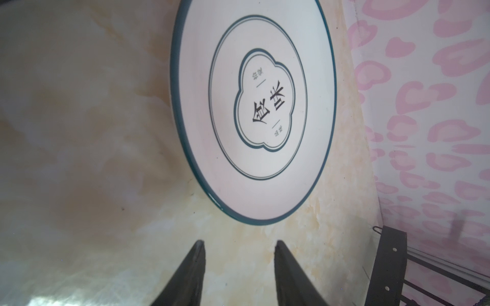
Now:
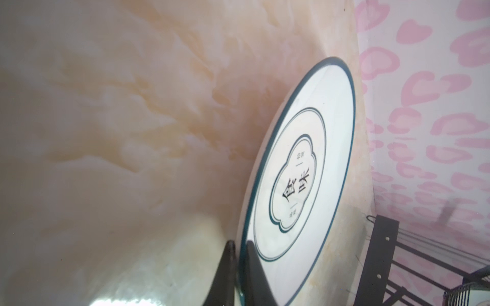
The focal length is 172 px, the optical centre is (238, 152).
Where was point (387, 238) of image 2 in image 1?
[395, 249]
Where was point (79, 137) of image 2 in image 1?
[151, 83]
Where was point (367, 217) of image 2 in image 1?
[374, 228]
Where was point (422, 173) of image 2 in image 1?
[426, 182]
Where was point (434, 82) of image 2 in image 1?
[423, 91]
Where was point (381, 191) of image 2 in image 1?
[388, 204]
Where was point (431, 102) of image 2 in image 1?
[424, 110]
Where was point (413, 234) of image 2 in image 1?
[426, 254]
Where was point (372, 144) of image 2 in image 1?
[374, 153]
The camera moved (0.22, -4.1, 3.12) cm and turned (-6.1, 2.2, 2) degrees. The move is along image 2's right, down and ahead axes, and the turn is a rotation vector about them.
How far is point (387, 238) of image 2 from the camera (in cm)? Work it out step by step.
Same point in image 1: (395, 249)
Lens distortion: small, but non-square pixels can throw off triangulation
Estimated depth: about 46.8 cm
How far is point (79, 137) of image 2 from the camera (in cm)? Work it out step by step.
Same point in image 1: (151, 83)
Lens distortion: small
Corrected for the turn = (151, 83) rotated by (6.1, -2.2, -2) degrees = (135, 62)
Disparity in y = 62 - 137 = -75 px
Pixels from centre = 62 - 152 = -90 px
Depth = (focal length * move down - pixels from centre * move ahead) / disparity = (172 * (-4.1) - (-90) * 3.12) / (-75) = (-705.2 - (-280.8)) / (-75) = -424.4 / (-75) = 5.7 cm
